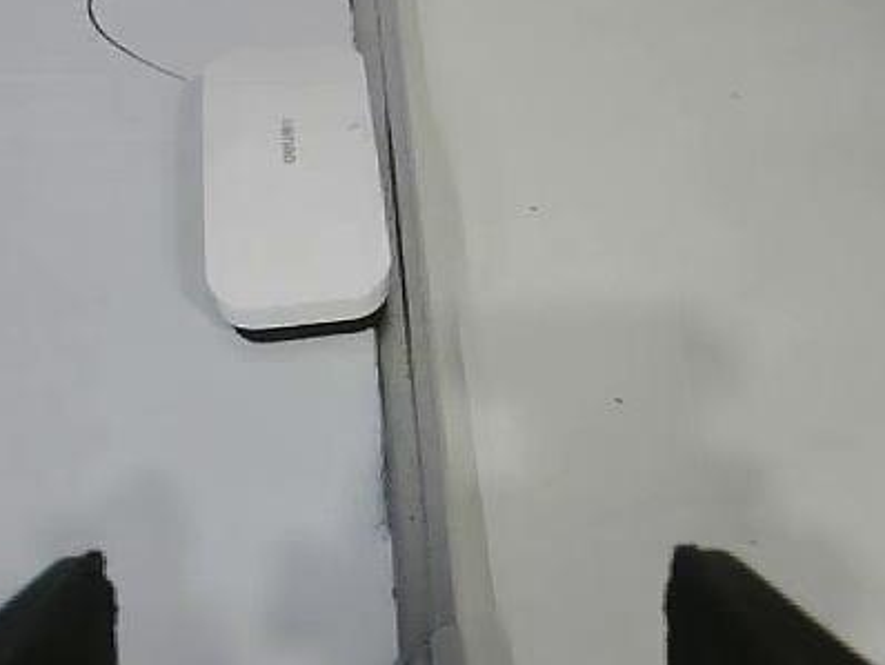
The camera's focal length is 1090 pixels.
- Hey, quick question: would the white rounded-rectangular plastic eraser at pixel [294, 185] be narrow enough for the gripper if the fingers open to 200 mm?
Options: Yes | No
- Yes
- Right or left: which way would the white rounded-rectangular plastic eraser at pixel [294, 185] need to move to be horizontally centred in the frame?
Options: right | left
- right
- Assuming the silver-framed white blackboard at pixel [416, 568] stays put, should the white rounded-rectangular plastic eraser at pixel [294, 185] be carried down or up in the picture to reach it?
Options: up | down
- down
